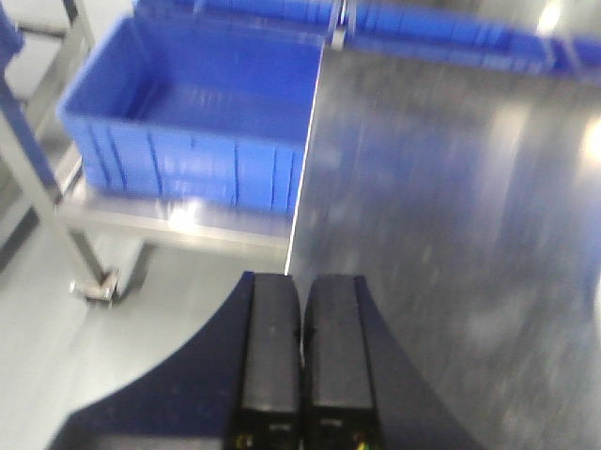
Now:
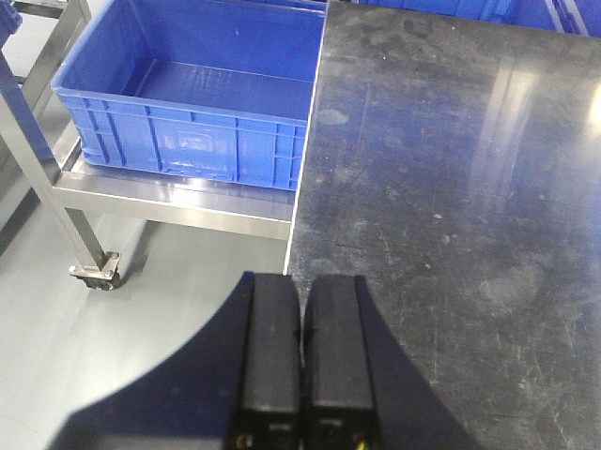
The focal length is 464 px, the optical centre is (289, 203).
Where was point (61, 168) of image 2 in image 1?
[63, 189]
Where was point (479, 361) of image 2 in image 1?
[466, 393]
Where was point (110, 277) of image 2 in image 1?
[109, 292]
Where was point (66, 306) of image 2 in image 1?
[64, 324]
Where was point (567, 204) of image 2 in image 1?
[551, 239]
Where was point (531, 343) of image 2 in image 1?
[516, 376]
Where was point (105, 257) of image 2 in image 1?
[105, 274]
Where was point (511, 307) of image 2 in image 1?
[497, 341]
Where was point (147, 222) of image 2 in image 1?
[147, 241]
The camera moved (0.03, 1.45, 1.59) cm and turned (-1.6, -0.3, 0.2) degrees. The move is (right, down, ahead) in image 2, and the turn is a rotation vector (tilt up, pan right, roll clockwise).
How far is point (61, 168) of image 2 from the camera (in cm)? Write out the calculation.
In image 1: (63, 189)
Lens distortion: small
Without the rotation = (63, 189) rotated by (1.6, 0.3, -0.2) degrees = (66, 177)
Disparity in y = 177 − 168 = 9 px, too small to triangulate
Depth ≈ 78.7 cm
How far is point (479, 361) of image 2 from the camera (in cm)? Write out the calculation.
In image 1: (466, 393)
Lens distortion: small
Without the rotation = (466, 393) rotated by (1.6, 0.3, -0.2) degrees = (467, 378)
Disparity in y = 378 − 361 = 17 px
Pixels from centre = 378 − 203 = 175 px
Depth = (focal length × move down − pixels from centre × move ahead) / disparity = (464 × 1.45 − 175 × 1.59) / 17 = (672.8 − 278.25) / 17 = 394.55 / 17 = 23.2 cm
